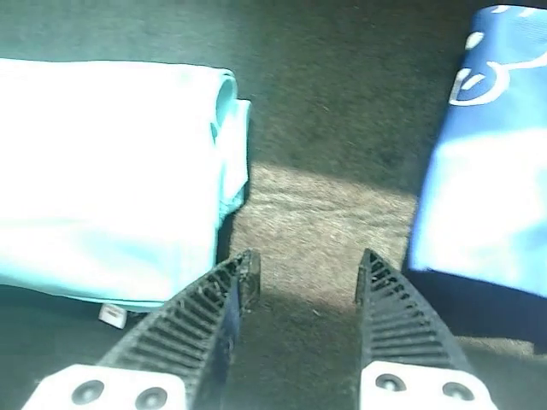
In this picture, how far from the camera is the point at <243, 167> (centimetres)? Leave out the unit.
23.0
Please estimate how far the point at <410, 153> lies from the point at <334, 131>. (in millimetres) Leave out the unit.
48
